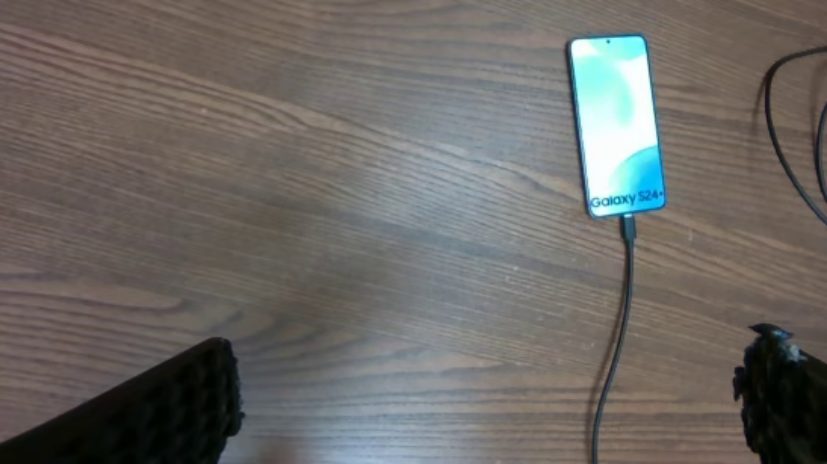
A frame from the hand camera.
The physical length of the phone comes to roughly 0.15m.
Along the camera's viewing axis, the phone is 0.43m out.
